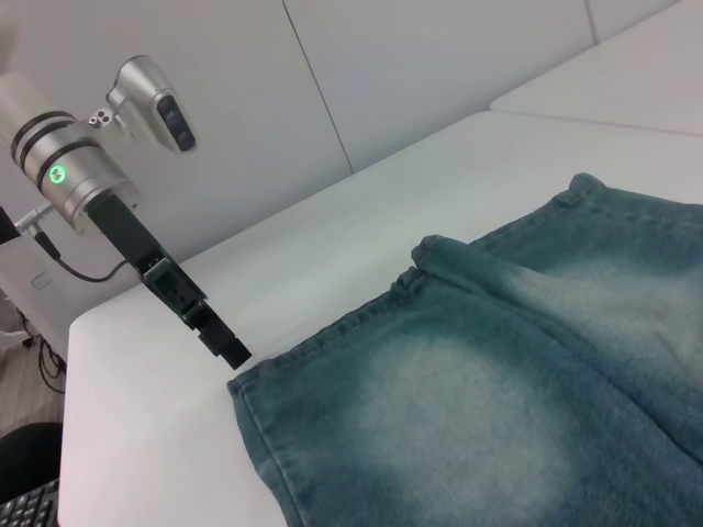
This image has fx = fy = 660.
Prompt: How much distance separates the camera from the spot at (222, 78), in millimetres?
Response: 802 mm

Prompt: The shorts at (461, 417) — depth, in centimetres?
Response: 38.4 cm

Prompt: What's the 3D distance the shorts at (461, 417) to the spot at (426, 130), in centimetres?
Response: 60.2 cm

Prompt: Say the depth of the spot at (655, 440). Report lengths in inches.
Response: 12.3 in

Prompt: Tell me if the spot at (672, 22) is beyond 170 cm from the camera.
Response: no

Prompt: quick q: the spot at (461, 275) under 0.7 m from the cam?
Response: yes

